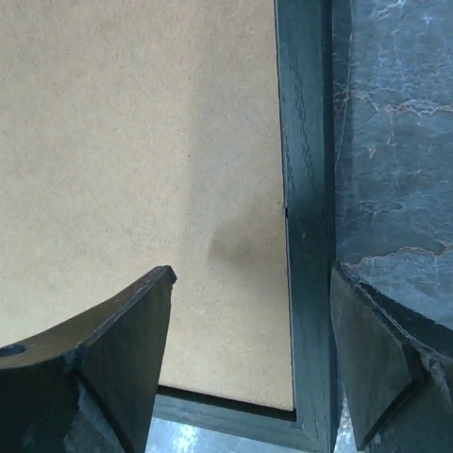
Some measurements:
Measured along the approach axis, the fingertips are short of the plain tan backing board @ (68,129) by 6.6 centimeters.
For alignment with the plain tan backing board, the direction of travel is left.
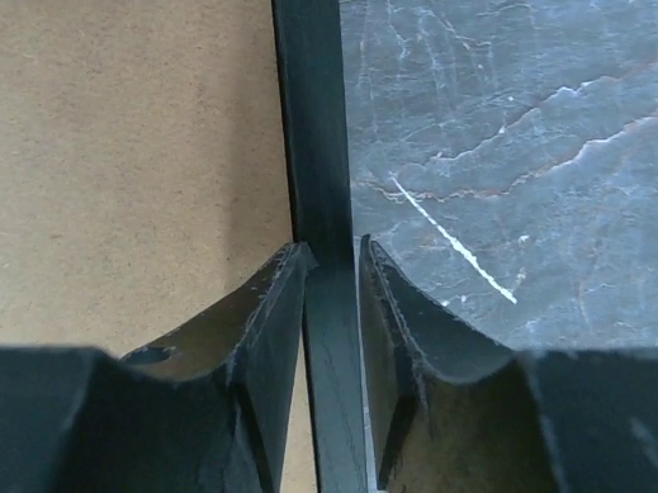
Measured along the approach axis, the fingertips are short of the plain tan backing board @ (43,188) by 0.5 centimeters.
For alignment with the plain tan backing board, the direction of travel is left.
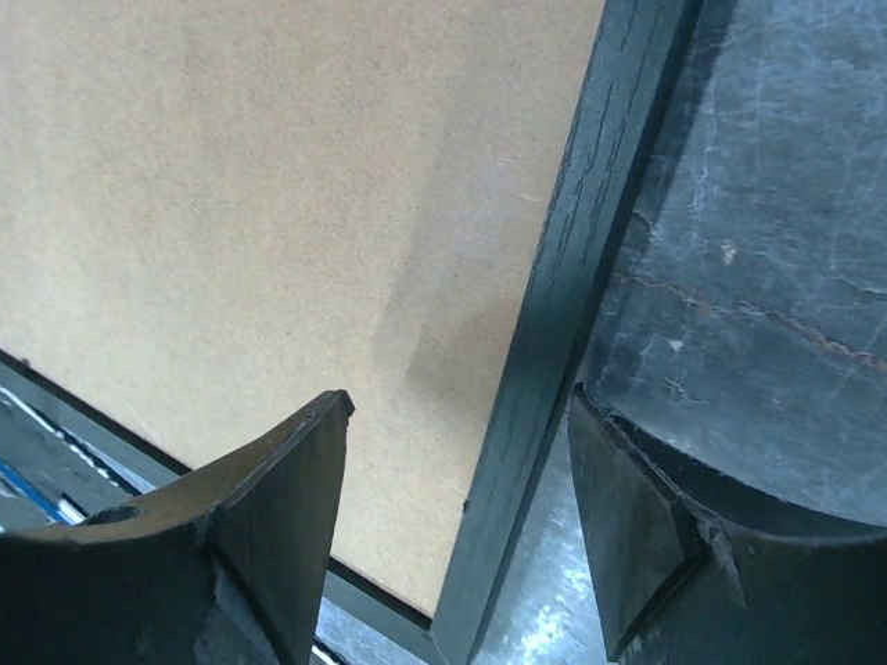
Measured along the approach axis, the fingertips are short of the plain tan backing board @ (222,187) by 7.0 centimeters.
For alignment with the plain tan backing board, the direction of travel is left.
